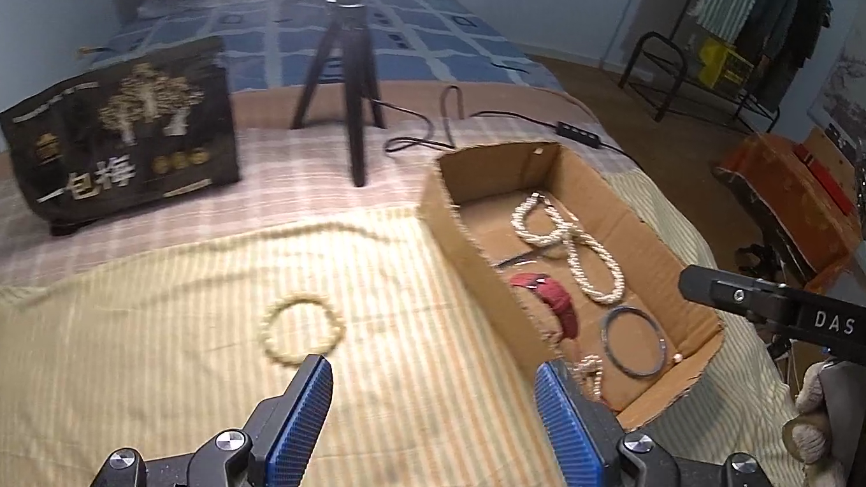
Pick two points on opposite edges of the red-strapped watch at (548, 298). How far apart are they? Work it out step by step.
Actual size ≈ 5.7 cm
Opposite edges: (526, 272), (578, 332)
Apparent size = √((578 - 526)² + (332 - 272)²) = 79 px
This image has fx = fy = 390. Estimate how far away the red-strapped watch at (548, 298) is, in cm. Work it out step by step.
Depth = focal length · actual size / apparent size = 390 · 5.7 / 79 = 28.1 cm
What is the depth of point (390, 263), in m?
0.32
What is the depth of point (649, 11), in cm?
164.5
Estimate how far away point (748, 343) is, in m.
0.34
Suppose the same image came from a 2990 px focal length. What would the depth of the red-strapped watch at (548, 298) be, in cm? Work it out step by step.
Depth = focal length · actual size / apparent size = 2990 · 5.7 / 79 = 215.7 cm
